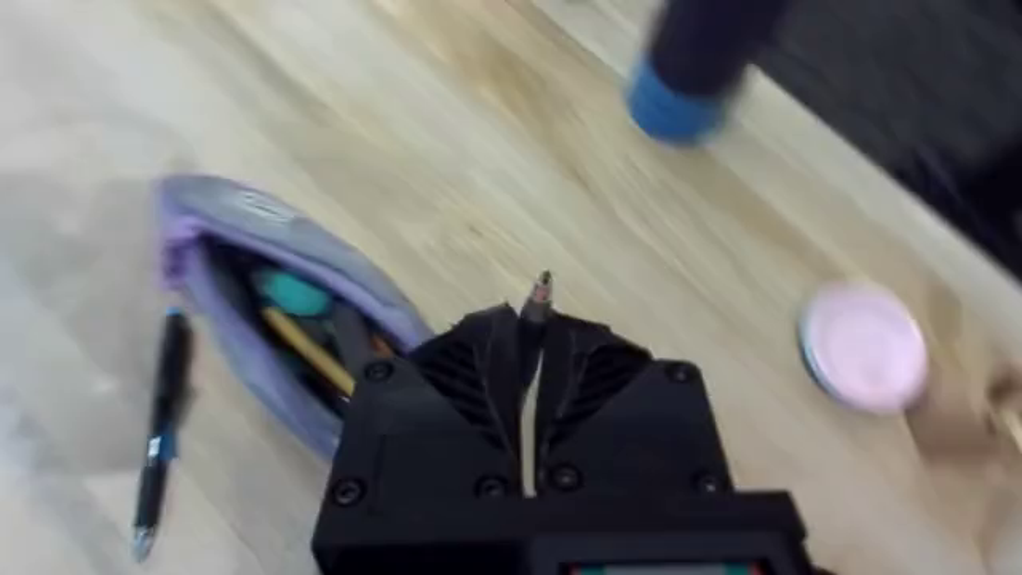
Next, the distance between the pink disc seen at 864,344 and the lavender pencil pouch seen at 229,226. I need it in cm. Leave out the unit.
40.8
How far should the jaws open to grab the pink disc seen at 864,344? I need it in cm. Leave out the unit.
8.4
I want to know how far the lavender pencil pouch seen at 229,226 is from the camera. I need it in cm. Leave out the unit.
30.6
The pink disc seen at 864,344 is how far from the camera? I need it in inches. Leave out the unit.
15.8
